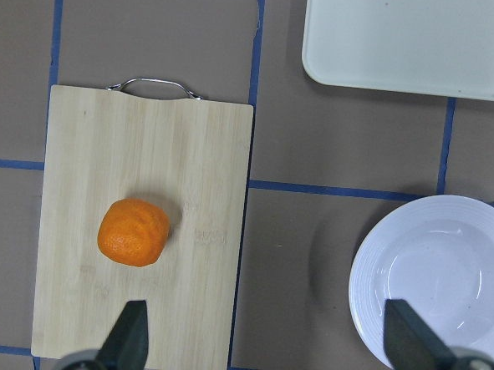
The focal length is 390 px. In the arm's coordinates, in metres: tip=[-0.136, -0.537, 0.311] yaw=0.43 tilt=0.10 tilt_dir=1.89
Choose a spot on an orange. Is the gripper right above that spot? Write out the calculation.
Orange: pixel (134, 227)
Going straight down, the gripper lands at: (242, 214)
Gap right in the picture ≈ -0.115 m
Gap up in the picture ≈ -0.003 m
Picture right, in the arm's axes = (cos(yaw), sin(yaw)) = (cos(0.43), sin(0.43)) = (0.909, 0.417)
Picture up, in the arm's axes = (-sin(yaw), cos(yaw)) = (-0.417, 0.909)
Move = gap right * picture right + gap up * picture up = -0.115 * (0.909, 0.417) + (-0.003) * (-0.417, 0.909) = (-0.103, -0.051) m
New position = tip + move = (-0.136, -0.537) + (-0.103, -0.051) = (-0.239, -0.588) m
Distance to move = sqrt((-0.103)^2 + (-0.051)^2) = 0.115 m
Lined up (within 0.02 m)? 0.115 >= 0.02, so no
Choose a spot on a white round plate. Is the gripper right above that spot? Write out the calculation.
White round plate: pixel (429, 255)
Going straight down, the gripper lands at: (242, 214)
Gap right in the picture ≈ 0.231 m
Gap up in the picture ≈ -0.058 m
Picture right, in the arm's axes = (cos(yaw), sin(yaw)) = (cos(0.43), sin(0.43)) = (0.909, 0.417)
Picture up, in the arm's axes = (-sin(yaw), cos(yaw)) = (-0.417, 0.909)
Move = gap right * picture right + gap up * picture up = 0.231 * (0.909, 0.417) + (-0.058) * (-0.417, 0.909) = (0.234, 0.044) m
New position = tip + move = (-0.136, -0.537) + (0.234, 0.044) = (0.098, -0.493) m
Distance to move = sqrt(0.234^2 + 0.044^2) = 0.238 m
Lined up (within 0.02 m)? 0.238 >= 0.02, so no
